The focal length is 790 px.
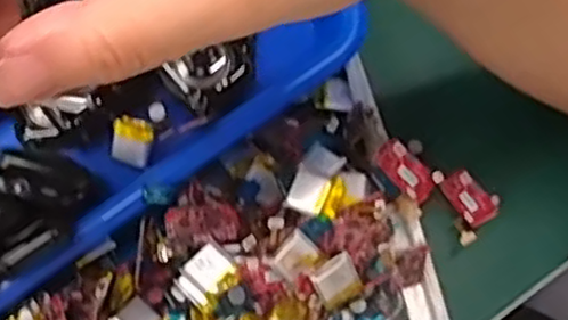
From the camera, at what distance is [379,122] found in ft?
1.228

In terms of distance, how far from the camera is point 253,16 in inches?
6.73

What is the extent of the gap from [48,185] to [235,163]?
3.32 inches

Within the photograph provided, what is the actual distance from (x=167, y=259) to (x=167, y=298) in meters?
0.017

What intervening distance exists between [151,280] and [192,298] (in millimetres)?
21

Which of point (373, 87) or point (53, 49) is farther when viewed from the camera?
point (373, 87)

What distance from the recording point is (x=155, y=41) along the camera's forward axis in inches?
6.42

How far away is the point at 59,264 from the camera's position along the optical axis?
31.4 cm

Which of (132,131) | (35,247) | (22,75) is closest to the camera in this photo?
(22,75)

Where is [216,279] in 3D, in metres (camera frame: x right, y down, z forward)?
(-0.028, 0.049, 0.320)

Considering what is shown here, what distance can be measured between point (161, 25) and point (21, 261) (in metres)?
0.176

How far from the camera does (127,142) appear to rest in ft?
1.132

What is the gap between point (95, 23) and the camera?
158 millimetres

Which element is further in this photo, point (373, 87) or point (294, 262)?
point (373, 87)

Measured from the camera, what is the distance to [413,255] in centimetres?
33.5

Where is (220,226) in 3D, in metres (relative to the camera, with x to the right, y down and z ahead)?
(-0.026, 0.027, 0.324)

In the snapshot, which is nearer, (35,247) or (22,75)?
(22,75)

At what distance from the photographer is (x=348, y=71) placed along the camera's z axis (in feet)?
1.264

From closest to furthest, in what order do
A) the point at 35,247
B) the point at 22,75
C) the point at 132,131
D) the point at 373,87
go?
the point at 22,75
the point at 35,247
the point at 132,131
the point at 373,87

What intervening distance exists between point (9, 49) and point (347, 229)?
203mm

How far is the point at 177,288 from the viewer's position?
0.323 metres

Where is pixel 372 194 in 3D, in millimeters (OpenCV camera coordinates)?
(37, 15, 343)

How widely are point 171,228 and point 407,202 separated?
0.105m
